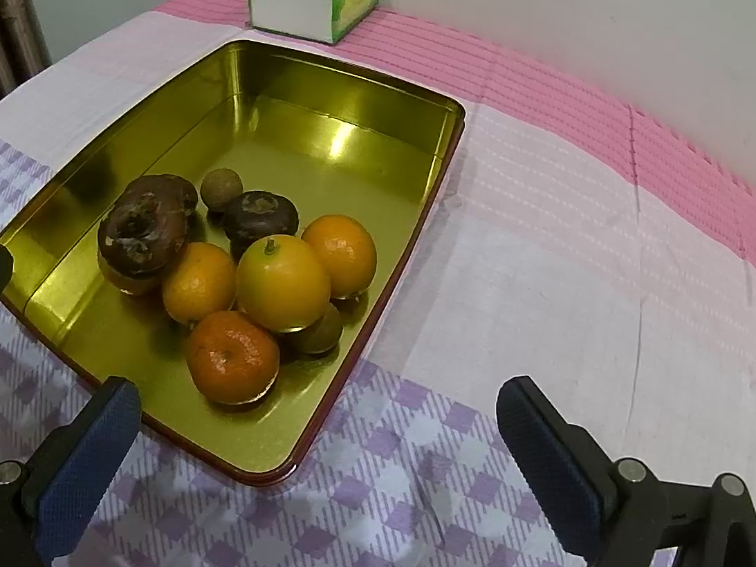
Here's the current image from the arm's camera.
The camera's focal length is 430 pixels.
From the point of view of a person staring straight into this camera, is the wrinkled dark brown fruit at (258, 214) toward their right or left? right
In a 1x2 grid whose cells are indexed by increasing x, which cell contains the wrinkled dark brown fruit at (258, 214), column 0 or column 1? column 0
